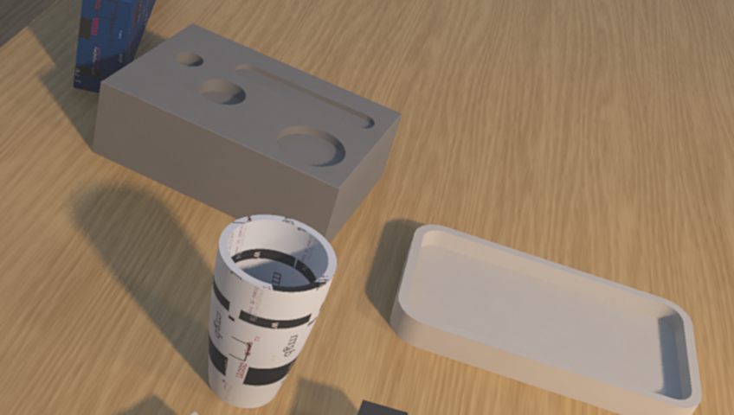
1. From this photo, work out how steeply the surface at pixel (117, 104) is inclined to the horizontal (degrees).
about 90 deg
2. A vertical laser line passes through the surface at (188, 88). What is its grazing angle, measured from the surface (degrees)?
about 90 deg
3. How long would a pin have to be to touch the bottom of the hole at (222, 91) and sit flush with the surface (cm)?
about 0.8 centimeters
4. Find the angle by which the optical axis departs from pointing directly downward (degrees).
about 56 deg
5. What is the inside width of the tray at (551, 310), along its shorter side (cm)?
about 7.4 centimeters
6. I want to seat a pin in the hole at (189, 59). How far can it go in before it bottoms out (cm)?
about 0.7 centimeters
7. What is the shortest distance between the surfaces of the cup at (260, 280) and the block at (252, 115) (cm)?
about 7.9 centimeters
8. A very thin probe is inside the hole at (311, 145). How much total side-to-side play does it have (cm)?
about 3.7 centimeters
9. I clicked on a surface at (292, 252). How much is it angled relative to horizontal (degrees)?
about 86 deg
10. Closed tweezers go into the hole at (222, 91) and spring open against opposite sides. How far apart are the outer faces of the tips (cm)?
about 2.6 centimeters
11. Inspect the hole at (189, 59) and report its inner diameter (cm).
about 1.6 centimeters
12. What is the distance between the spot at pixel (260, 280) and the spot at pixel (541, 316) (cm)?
about 16.7 centimeters
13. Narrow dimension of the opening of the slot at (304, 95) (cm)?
about 1.6 centimeters
